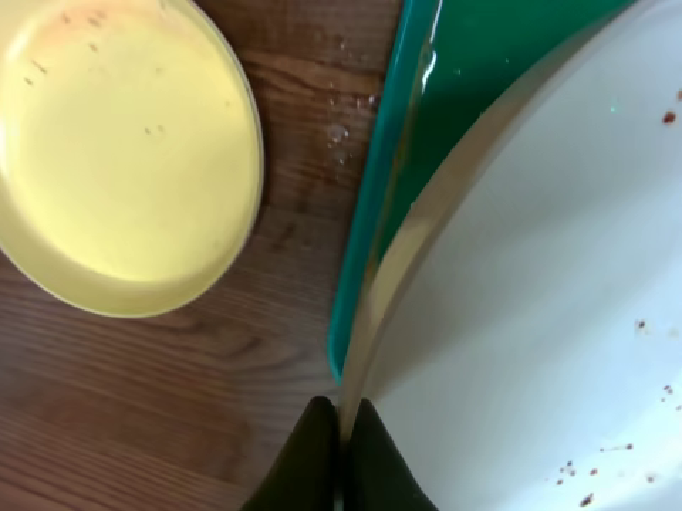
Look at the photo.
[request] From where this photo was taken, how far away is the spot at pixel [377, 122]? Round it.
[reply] 0.23 metres
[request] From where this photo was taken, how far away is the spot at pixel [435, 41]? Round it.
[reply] 0.22 metres
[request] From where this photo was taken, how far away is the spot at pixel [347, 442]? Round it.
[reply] 0.08 metres
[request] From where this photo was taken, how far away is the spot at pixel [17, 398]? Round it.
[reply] 0.34 metres
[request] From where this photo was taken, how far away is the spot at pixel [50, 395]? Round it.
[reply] 0.33 metres
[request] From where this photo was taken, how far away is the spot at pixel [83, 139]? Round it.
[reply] 0.27 metres
